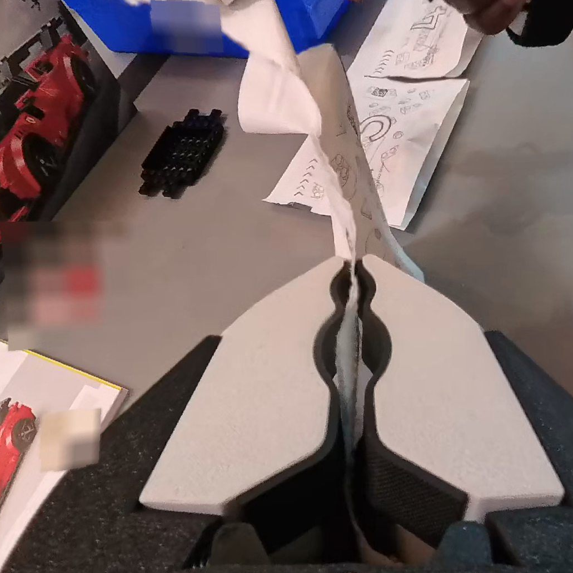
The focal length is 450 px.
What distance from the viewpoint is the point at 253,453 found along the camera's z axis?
0.238 feet

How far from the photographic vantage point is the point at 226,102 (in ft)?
1.379

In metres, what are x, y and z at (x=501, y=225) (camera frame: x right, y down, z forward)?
(0.134, -0.037, 0.259)

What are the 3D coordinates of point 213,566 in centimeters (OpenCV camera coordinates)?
(-0.9, 3.6, 5.9)

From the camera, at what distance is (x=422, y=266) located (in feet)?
0.871

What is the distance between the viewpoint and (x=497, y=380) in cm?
7.8

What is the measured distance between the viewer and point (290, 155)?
356 mm

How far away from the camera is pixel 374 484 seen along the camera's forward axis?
0.075 metres

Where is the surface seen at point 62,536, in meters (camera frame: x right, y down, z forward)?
(-0.029, 0.034, 0.065)

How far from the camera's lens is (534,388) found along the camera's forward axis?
0.076 m

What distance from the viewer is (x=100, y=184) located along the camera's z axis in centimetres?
41.9

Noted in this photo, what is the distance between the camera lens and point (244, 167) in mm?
368
